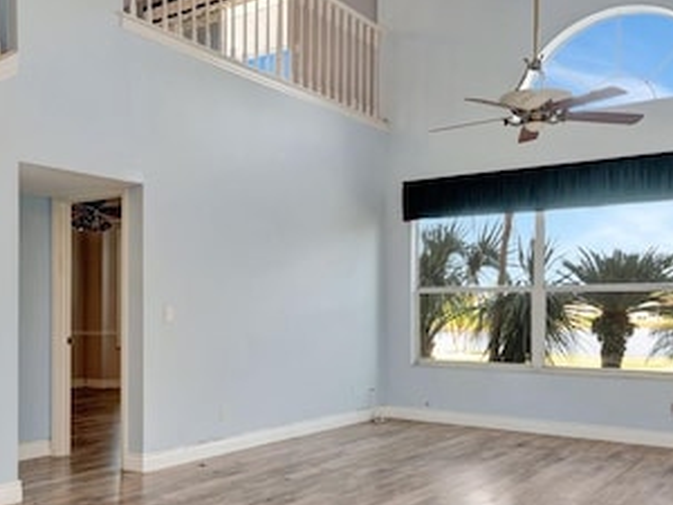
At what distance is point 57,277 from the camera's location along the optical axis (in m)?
5.79

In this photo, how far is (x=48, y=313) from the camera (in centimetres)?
575

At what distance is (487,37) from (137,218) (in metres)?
4.13

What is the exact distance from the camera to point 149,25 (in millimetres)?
5333

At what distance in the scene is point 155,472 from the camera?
201 inches

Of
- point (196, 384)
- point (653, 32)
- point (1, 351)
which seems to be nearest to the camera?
point (1, 351)

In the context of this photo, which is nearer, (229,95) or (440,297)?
(229,95)

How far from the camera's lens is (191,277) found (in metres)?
5.64

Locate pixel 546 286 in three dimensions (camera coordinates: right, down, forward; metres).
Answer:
(2.01, 0.34, 7.23)

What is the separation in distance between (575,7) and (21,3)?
16.2 feet

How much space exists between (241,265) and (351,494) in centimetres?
227

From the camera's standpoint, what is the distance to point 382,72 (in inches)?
320

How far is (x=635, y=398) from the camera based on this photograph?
21.8ft

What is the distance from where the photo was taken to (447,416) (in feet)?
24.7

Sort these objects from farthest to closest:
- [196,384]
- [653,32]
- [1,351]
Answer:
1. [653,32]
2. [196,384]
3. [1,351]

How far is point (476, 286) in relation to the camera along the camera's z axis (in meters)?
7.61

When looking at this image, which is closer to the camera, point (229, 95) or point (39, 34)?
point (39, 34)

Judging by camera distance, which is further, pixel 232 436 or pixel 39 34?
pixel 232 436

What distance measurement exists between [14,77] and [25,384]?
2.42m

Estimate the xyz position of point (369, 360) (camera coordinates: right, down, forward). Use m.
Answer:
(0.33, 1.16, 7.74)

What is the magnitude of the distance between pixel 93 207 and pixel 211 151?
12.7 feet

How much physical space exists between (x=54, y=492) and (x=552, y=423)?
4.58 metres

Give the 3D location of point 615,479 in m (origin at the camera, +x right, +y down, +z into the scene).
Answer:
(1.96, 1.61, 5.21)
